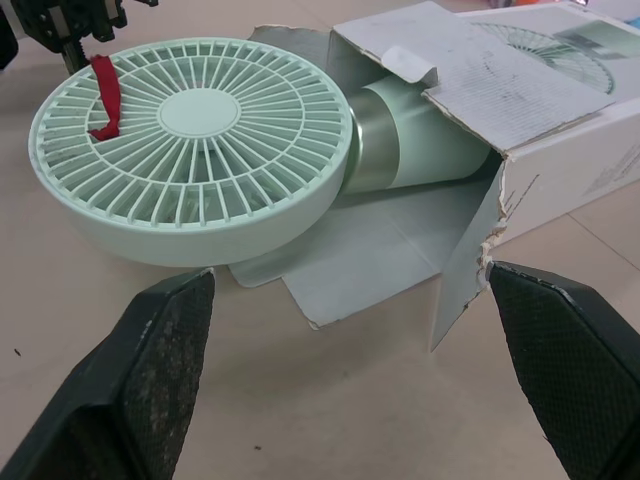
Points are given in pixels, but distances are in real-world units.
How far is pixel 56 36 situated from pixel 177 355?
11.03 inches

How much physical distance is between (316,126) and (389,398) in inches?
5.10

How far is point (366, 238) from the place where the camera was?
0.768 ft

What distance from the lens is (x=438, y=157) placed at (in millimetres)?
245

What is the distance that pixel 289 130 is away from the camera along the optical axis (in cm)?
18.2

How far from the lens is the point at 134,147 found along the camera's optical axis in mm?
170

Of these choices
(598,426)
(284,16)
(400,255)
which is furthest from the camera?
(284,16)

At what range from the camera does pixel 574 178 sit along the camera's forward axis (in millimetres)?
229

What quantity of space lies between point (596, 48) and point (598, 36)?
26mm

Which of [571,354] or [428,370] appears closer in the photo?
[571,354]

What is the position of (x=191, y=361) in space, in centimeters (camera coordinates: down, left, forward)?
(2.4, 2.7, 8.0)

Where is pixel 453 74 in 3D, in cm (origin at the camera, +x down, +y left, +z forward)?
(-9.1, -7.1, 21.1)

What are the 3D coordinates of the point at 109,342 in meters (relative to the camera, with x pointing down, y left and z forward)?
(0.016, 0.034, 0.063)

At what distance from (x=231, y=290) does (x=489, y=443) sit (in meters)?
0.137

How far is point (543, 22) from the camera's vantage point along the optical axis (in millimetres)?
289

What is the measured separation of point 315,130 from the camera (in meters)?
0.183

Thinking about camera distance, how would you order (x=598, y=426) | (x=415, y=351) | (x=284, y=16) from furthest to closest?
(x=284, y=16)
(x=415, y=351)
(x=598, y=426)

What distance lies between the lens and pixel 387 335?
0.193 metres

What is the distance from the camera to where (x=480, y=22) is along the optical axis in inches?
10.99

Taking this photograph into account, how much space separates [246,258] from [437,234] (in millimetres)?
127

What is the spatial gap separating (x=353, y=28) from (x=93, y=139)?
16.8cm

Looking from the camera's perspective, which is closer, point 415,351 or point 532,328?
point 532,328

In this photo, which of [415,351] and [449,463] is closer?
[449,463]
